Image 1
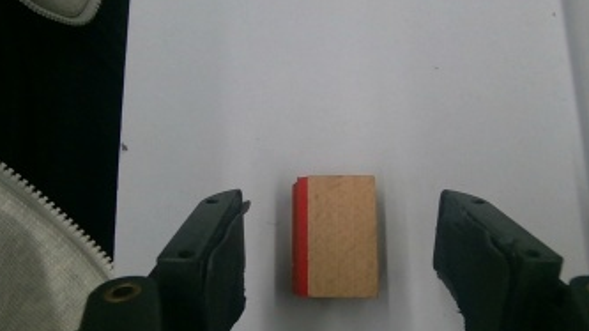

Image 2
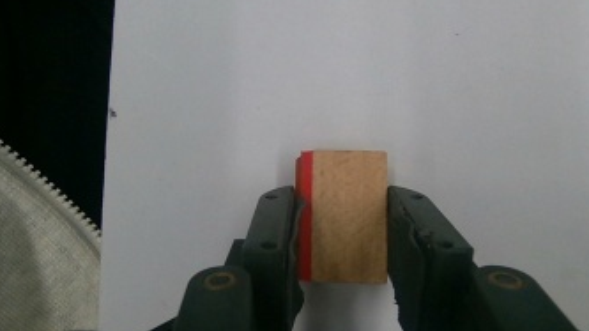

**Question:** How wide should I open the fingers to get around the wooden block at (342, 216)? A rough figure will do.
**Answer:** 2 cm

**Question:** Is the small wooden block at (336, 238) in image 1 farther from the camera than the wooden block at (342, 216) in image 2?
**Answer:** yes

